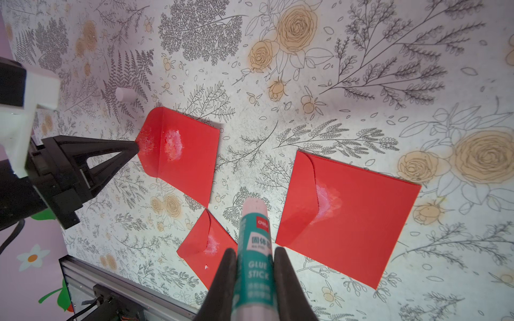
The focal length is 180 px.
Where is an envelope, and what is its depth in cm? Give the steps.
Pixel: (347, 207)
Edges: (318, 261), (359, 168)
Span in pixels = √((359 − 318)² + (261 − 168)²) = 102 px
True span ≈ 10.9 cm
Distance = focal length × true span / span in pixels = 180 × 10.9 / 102 = 19.2 cm
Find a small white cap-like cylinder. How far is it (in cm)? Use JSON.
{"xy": [125, 94], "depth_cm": 27.8}
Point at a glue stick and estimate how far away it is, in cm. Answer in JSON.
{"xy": [254, 302], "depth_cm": 6.1}
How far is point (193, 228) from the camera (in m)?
0.284
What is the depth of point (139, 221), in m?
0.344
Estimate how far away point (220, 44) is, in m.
0.211
